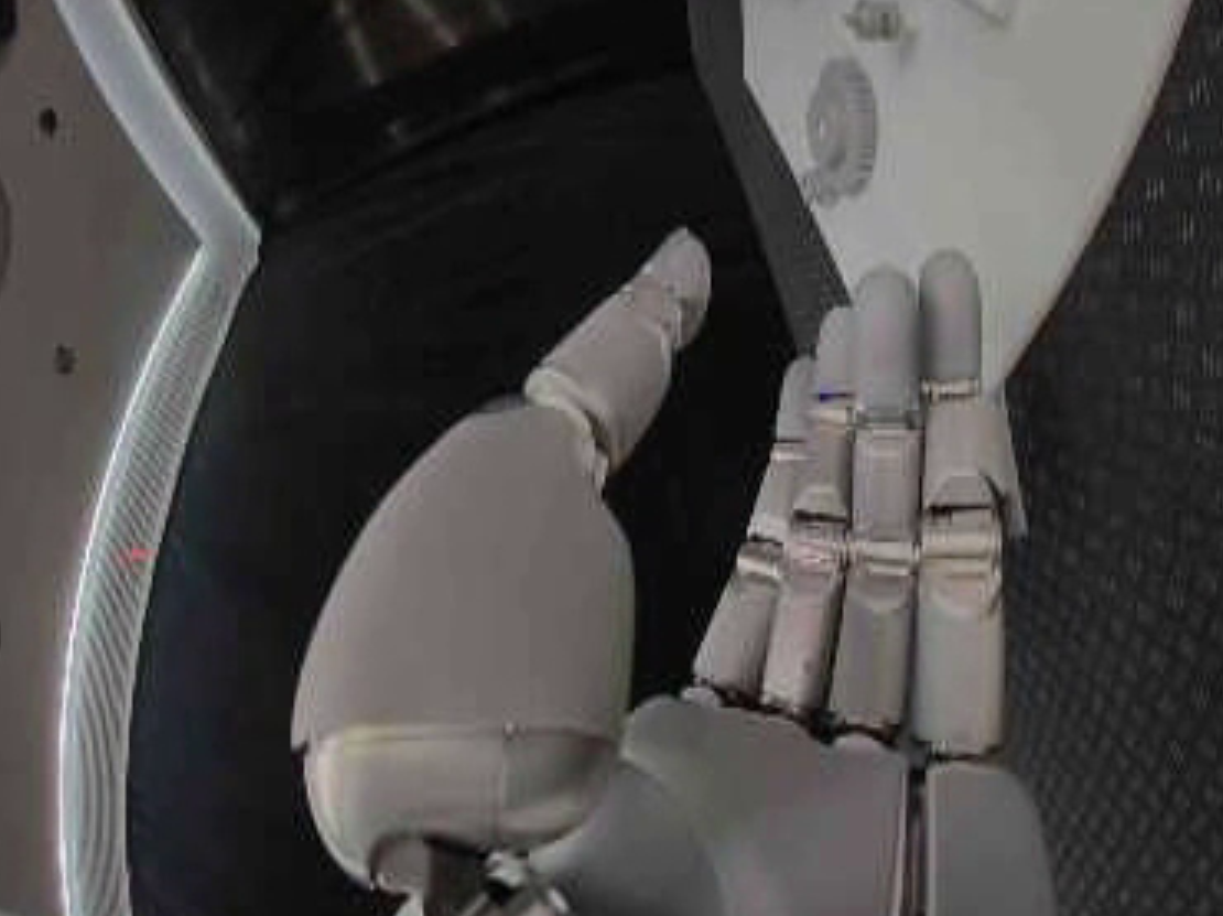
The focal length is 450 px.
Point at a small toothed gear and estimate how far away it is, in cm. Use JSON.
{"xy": [841, 120], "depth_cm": 19.8}
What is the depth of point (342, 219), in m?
1.36
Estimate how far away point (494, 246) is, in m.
1.16
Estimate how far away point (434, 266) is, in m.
1.16
